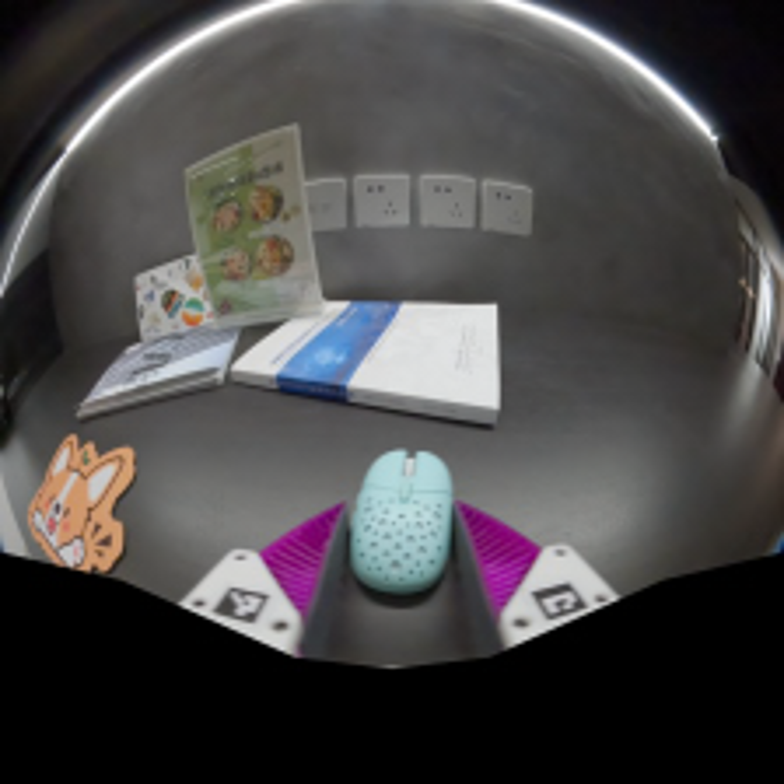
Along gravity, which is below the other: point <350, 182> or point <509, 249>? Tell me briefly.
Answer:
It's point <509, 249>.
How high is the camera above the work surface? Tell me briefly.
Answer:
It's 0.182 m up.
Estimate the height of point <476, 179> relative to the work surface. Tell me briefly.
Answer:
Its height is 0.231 m.
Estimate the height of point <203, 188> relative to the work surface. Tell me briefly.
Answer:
Its height is 0.264 m.
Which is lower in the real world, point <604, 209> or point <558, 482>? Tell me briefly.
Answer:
It's point <558, 482>.
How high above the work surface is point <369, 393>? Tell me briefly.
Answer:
It's 0.015 m up.
